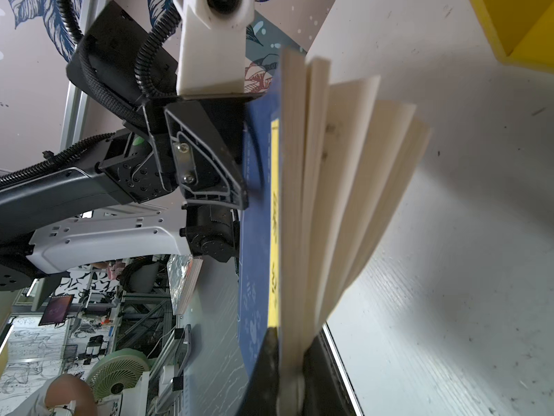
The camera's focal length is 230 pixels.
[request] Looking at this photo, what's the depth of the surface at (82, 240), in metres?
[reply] It's roughly 0.335 m from the lens.
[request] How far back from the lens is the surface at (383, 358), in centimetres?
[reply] Somewhere near 23.2 cm.
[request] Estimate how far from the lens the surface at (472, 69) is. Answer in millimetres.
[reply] Close to 219 mm.
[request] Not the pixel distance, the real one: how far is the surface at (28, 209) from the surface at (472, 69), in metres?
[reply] It comes to 0.484 m.
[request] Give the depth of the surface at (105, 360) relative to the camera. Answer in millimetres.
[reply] It's 1079 mm away.
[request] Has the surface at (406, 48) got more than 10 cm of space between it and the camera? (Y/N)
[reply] Y.
